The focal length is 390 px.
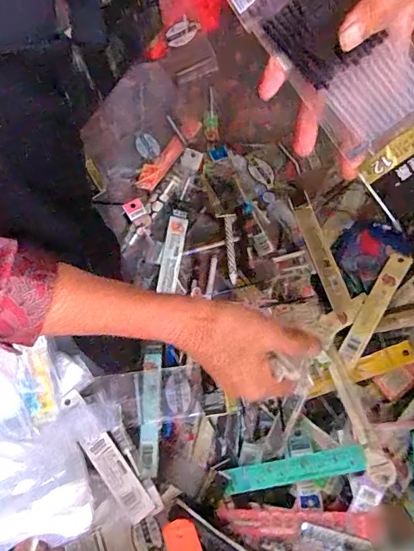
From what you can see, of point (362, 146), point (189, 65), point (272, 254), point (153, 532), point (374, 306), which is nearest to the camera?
point (362, 146)

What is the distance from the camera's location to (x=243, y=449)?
47.4 cm

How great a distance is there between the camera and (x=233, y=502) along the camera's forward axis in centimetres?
44.9

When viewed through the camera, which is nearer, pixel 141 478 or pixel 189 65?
pixel 141 478

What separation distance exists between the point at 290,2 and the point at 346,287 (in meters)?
0.347

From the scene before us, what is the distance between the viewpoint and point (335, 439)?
45.9 centimetres

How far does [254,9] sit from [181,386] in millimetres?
396

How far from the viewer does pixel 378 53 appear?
0.229 m

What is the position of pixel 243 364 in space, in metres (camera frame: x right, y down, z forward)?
(0.026, 0.064, 0.282)

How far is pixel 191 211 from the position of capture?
54.9 cm

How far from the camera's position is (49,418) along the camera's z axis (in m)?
0.460

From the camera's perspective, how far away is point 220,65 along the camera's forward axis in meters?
0.603

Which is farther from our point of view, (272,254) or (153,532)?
(272,254)

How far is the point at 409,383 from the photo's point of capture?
0.466 metres

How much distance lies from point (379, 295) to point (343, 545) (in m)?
0.283

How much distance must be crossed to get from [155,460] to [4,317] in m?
0.297

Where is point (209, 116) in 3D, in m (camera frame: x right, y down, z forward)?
(0.004, -0.237, 0.587)

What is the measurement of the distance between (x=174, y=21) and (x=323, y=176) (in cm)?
31.5

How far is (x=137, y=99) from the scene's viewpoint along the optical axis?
1.993 feet

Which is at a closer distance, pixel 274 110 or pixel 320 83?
pixel 320 83

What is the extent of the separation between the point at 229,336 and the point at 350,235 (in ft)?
1.092

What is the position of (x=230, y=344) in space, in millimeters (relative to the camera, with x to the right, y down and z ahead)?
(16, 48, 276)

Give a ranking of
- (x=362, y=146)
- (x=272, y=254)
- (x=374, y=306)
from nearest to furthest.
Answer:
(x=362, y=146) → (x=374, y=306) → (x=272, y=254)
